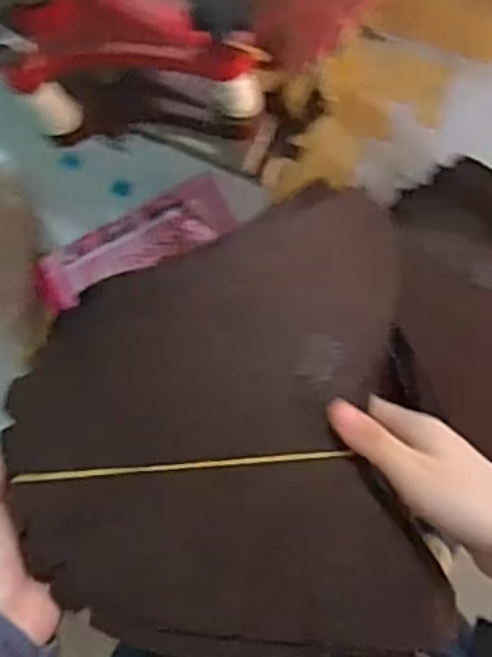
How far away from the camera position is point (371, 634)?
0.409 m

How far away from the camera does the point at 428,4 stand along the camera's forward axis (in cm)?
64.8

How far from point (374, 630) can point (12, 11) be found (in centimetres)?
39.5

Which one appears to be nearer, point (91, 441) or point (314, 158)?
point (91, 441)

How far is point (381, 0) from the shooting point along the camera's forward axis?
0.650 m

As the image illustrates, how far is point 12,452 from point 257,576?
15.0cm

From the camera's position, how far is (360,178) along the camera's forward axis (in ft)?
2.080

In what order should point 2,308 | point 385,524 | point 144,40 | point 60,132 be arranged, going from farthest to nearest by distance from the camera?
point 2,308 > point 60,132 > point 144,40 > point 385,524

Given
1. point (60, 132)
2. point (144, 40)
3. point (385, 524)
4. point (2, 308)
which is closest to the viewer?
point (385, 524)

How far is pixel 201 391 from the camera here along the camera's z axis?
42.4 centimetres

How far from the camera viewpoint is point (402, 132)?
0.633 m

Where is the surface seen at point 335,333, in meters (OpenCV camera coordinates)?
(0.047, 0.003, 0.412)

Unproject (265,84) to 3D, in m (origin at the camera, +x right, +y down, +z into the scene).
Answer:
(0.013, -0.165, 0.537)

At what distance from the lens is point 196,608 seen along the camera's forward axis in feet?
1.358

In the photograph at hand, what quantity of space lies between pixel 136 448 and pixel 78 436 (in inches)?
1.29

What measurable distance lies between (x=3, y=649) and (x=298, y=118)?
15.34 inches

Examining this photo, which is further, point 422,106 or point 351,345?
point 422,106

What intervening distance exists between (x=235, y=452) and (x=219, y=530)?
44 mm

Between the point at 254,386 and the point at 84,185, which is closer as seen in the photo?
the point at 254,386

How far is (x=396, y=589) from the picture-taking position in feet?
1.336

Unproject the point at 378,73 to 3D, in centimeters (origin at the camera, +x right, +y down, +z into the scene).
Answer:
(10.6, -20.3, 63.6)

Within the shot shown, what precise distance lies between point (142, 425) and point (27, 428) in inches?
2.46

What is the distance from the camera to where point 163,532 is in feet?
1.369
